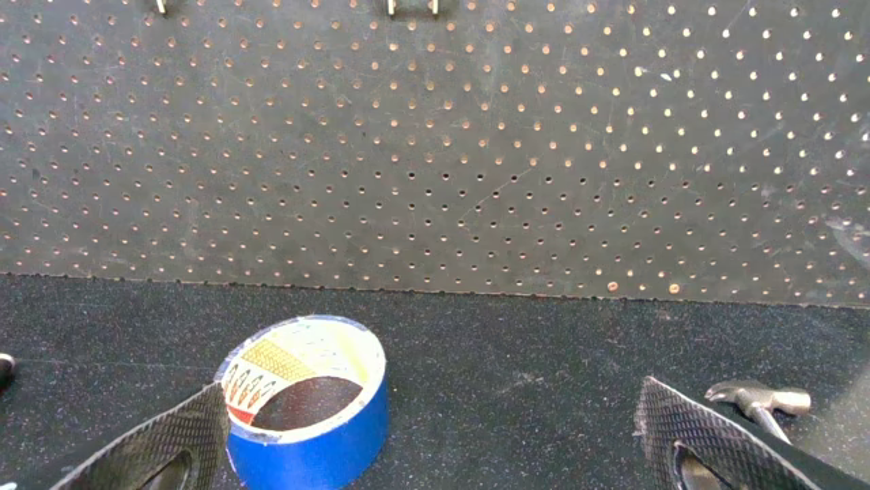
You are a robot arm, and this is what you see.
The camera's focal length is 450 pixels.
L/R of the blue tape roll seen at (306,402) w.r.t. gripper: left
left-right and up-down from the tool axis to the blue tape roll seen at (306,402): left by 8 cm; down by 14 cm
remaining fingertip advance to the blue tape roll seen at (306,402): 13 cm
